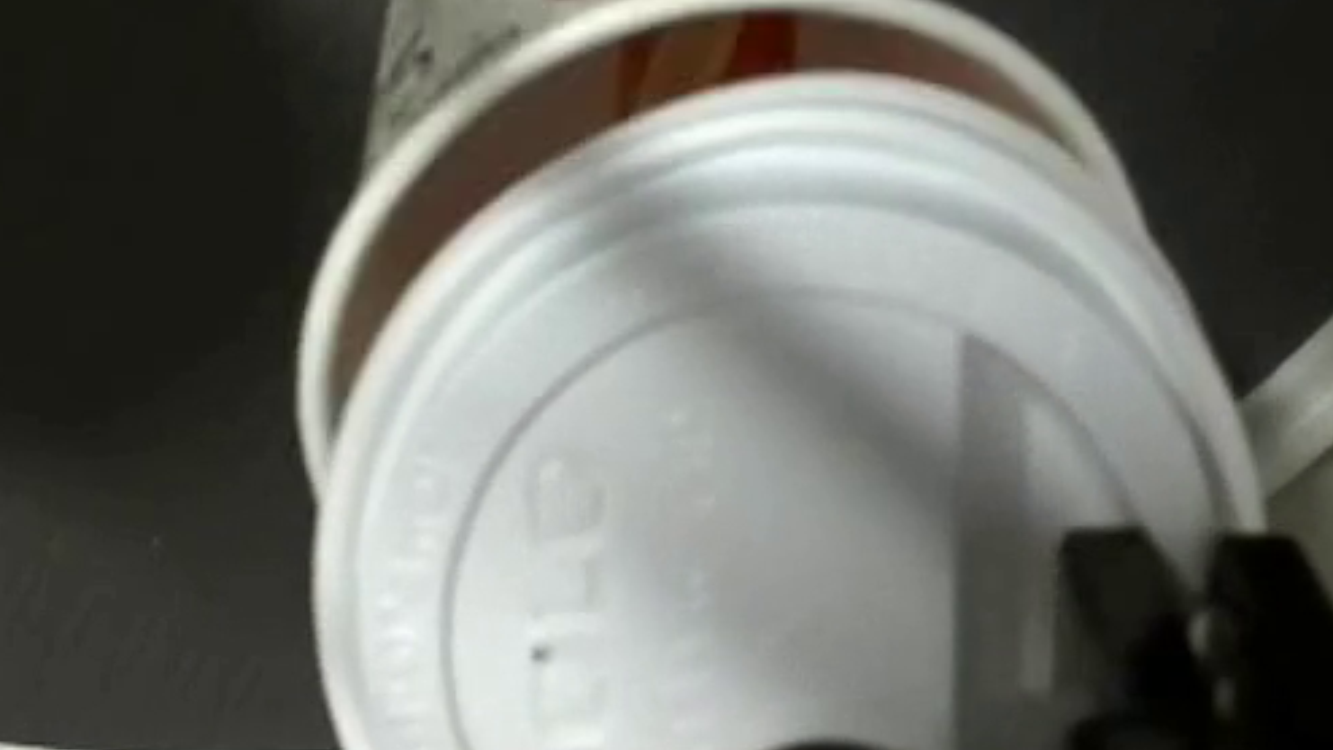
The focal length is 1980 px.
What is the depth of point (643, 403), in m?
0.169
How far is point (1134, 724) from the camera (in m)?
0.130
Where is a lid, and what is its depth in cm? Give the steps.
Pixel: (794, 357)
Endpoints: (315, 590), (1197, 328)
Size in the image = √((1197 − 315)² + (590 − 328)²) = 920 px
Real size ≈ 8.1 cm
Depth = focal length × real size ÷ size in the image = 1980 × 8.1 ÷ 920 = 17.4 cm
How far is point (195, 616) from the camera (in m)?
0.336
